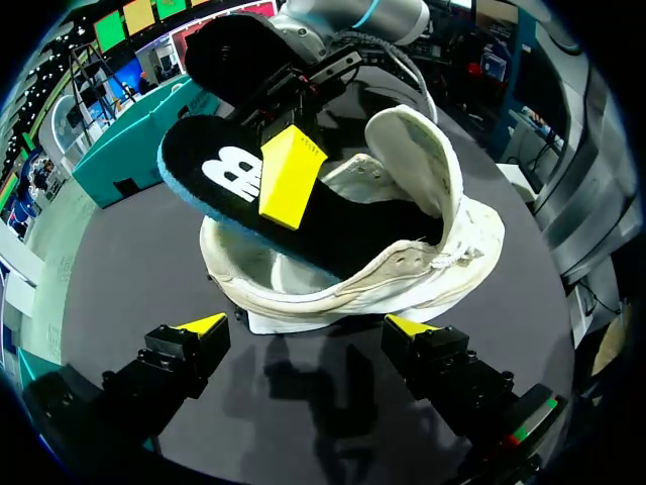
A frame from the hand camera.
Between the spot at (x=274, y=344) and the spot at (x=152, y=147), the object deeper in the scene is the spot at (x=152, y=147).
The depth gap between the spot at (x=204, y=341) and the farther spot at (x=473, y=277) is 0.072 meters.
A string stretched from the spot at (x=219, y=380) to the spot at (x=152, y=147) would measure 0.371 meters.
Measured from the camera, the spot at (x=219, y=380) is 0.161 meters away.
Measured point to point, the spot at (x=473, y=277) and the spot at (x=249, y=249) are 0.182 meters apart.
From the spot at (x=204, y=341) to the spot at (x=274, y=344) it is 0.119 meters.
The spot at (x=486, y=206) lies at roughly 0.167 meters from the camera.
